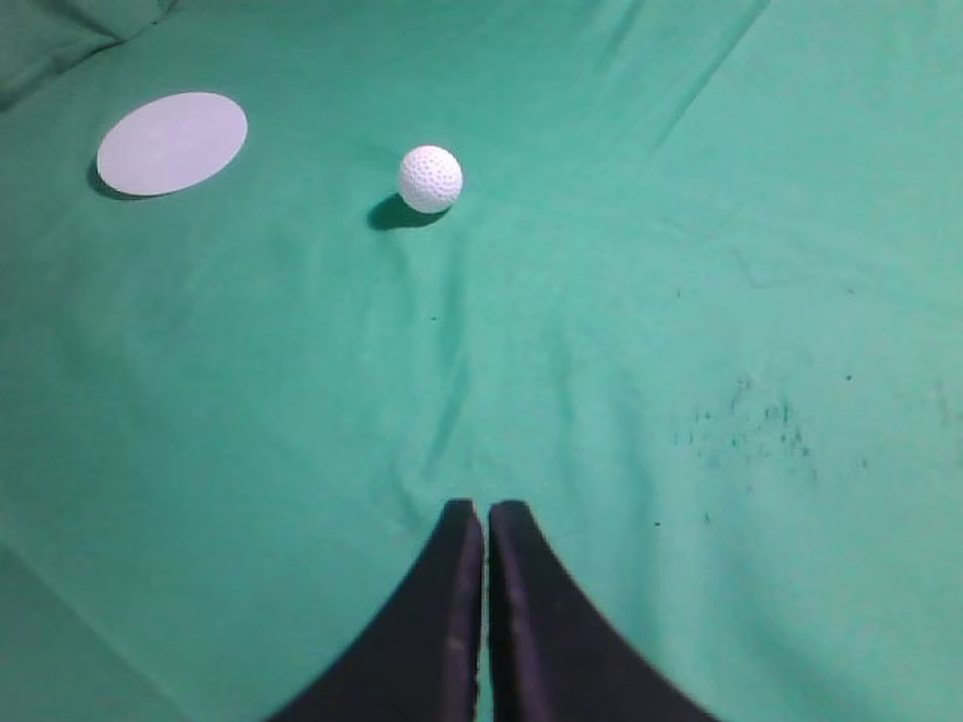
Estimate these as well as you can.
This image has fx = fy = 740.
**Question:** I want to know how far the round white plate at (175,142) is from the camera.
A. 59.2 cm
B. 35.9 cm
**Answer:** A

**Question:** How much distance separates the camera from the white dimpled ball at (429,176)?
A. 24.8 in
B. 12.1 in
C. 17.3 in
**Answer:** C

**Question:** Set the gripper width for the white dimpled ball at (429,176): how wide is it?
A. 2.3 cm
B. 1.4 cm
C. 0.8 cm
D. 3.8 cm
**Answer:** D

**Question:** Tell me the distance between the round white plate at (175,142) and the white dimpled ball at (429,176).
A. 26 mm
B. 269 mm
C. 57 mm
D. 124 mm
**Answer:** B

